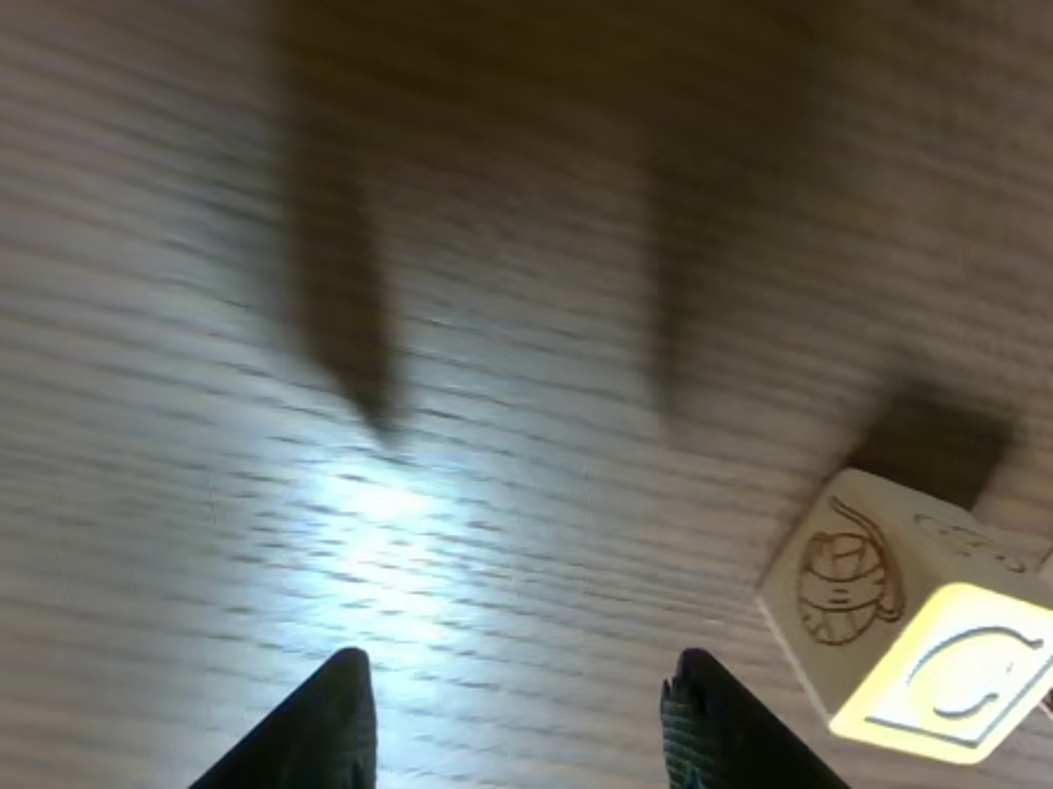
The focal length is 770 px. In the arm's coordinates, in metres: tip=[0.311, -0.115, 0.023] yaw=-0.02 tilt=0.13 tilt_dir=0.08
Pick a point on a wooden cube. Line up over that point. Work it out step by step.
Wooden cube: pixel (927, 642)
Spot straight below the gripper: (481, 541)
Error right in the picture: about 0.059 m
Error up in the picture: about 0.000 m
Picture right, in the arm's axes = (cos(yaw), sin(yaw)) = (cos(-0.02), sin(-0.02)) = (1.000, -0.020)
Picture up, in the arm's axes = (-sin(yaw), cos(yaw)) = (0.020, 1.000)
Move = error right * picture right + error up * picture up = 0.059 * (1.000, -0.020) + 0.000 * (0.020, 1.000) = (0.059, -0.001) m
New position = tip + move = (0.311, -0.115) + (0.059, -0.001) = (0.370, -0.116) m
Distance to move = sqrt(0.059^2 + (-0.001)^2) = 0.059 m
Lined up before the move (within 0.02 m)? 0.059 >= 0.02, so no
